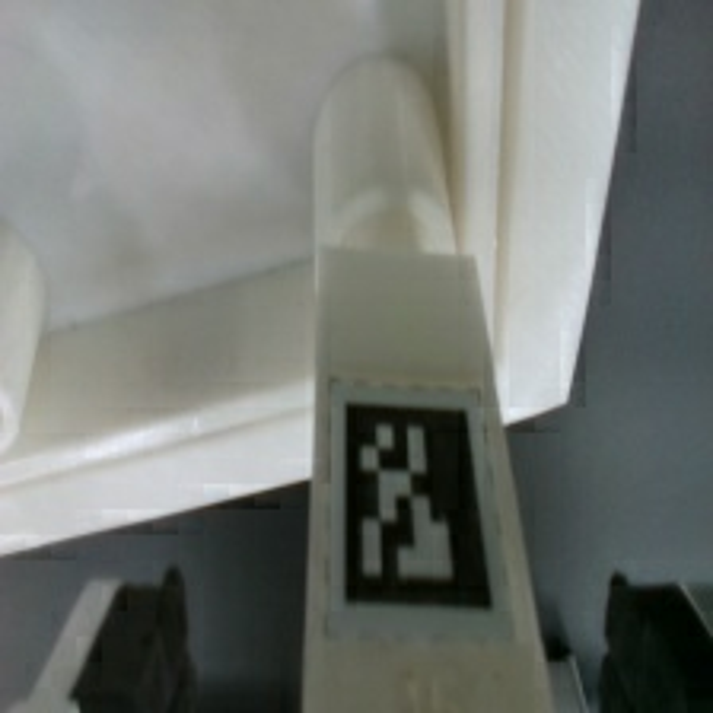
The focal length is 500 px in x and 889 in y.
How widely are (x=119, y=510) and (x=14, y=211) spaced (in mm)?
59

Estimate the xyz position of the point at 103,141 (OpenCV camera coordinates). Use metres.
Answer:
(-0.067, -0.031, 0.131)

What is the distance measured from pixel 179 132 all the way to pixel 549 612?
0.275 meters

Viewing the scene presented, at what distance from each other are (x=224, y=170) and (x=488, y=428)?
3.56 inches

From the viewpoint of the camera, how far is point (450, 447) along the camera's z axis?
7.4 cm

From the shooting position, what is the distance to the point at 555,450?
22.2 cm

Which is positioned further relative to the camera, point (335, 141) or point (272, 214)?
point (272, 214)

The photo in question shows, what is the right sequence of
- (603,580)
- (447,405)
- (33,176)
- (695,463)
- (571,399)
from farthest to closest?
(603,580) > (695,463) > (571,399) > (33,176) > (447,405)

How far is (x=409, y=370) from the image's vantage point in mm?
90

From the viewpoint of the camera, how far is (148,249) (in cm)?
14.9

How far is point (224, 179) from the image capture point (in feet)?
0.458

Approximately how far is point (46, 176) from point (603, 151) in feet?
0.454

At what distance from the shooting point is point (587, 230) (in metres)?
0.118

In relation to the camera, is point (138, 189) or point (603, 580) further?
point (603, 580)

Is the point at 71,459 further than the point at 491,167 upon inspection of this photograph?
Yes

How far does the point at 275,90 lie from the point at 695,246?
0.456ft

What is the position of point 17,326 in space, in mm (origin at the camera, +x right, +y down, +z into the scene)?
(-95, -4, 139)

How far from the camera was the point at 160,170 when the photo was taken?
13.7 cm

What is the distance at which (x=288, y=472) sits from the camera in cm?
16.0

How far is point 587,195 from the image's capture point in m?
0.113

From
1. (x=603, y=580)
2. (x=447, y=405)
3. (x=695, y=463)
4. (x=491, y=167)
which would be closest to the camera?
(x=447, y=405)

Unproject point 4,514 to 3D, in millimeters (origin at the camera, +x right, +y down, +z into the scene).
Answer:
(-115, 29, 161)

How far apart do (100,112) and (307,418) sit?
2.77 inches
